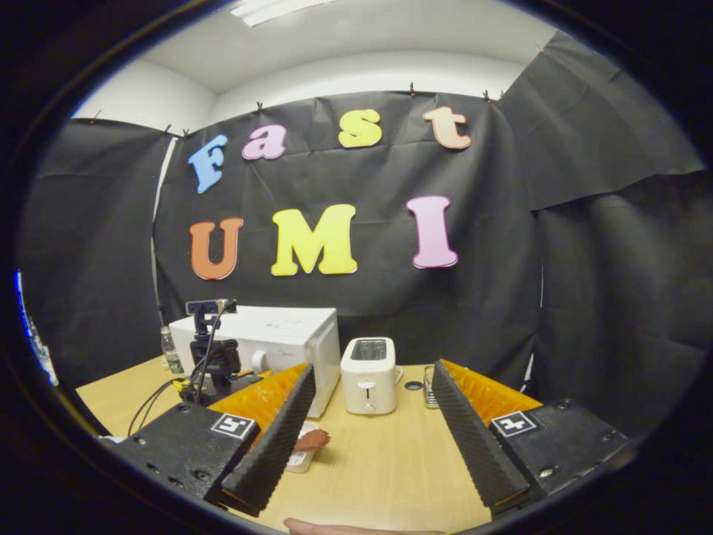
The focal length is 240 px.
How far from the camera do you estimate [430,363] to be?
82.0 cm

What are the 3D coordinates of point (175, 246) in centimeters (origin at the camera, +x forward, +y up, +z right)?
(89.6, 12.1, -87.0)

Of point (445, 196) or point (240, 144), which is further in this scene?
point (240, 144)

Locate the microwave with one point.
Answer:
(284, 334)

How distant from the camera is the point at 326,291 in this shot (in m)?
0.90

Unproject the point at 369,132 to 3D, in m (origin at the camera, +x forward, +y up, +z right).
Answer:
(0.877, 0.664, 0.052)

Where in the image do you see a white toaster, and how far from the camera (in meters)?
[369, 375], 0.459 meters

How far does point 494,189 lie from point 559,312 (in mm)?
575

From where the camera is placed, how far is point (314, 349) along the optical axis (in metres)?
0.48

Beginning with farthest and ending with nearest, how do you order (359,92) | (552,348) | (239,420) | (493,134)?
1. (359,92)
2. (493,134)
3. (552,348)
4. (239,420)

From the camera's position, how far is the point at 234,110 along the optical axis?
37.80 inches

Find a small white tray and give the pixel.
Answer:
[296,461]

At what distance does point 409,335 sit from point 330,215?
0.60 metres

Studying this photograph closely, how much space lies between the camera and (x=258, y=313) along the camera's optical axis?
66.1cm

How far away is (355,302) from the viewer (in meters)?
0.87

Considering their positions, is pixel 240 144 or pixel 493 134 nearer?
pixel 493 134

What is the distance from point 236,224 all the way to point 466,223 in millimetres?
955

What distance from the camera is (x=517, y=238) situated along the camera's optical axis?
29.18 inches

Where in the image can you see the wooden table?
(384,461)

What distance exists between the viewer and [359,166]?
88.6 centimetres

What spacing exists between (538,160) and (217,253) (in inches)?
56.09
